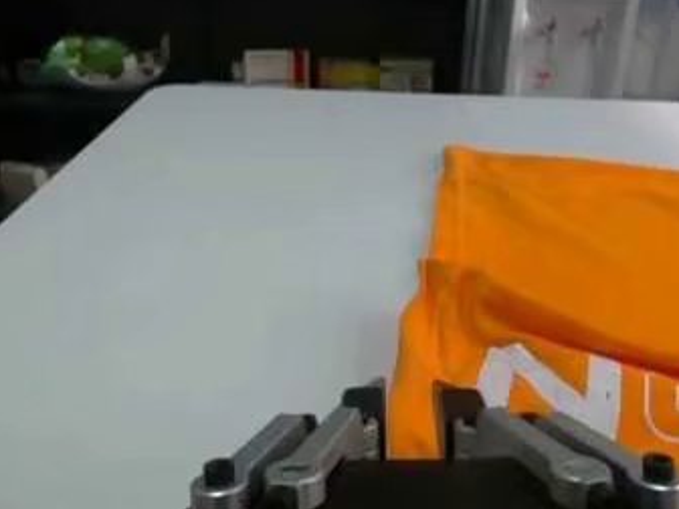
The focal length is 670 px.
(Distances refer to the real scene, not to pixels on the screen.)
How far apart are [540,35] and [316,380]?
142.0cm

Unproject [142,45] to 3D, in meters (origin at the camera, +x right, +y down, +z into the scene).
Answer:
(-0.555, -0.593, 1.914)

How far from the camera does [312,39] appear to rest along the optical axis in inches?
73.94

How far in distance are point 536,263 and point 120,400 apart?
237mm

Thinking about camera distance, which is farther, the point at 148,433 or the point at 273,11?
the point at 273,11

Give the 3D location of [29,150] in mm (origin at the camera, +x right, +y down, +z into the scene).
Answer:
(-938, -316, 2072)

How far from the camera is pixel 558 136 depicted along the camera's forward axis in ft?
1.89

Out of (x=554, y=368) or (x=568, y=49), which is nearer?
(x=554, y=368)

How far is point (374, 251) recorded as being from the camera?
40.2 centimetres

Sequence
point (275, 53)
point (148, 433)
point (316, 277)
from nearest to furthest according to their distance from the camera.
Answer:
point (148, 433) < point (316, 277) < point (275, 53)

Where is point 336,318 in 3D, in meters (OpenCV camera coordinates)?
(-0.001, 0.032, 0.341)

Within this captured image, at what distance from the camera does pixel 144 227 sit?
42.6 centimetres

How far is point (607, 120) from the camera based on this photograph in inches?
24.30

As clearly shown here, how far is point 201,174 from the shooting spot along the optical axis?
1.645ft

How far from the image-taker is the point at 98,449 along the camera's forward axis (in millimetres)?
264

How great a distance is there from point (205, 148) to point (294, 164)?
0.08 m

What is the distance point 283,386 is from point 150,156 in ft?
0.98

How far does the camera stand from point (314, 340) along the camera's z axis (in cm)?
32.6

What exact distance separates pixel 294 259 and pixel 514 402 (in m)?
0.16

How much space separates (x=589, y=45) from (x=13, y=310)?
149.8 centimetres

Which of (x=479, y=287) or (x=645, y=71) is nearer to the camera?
(x=479, y=287)

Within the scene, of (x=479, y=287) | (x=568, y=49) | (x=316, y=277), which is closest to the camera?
(x=479, y=287)

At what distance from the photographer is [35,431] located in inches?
10.74
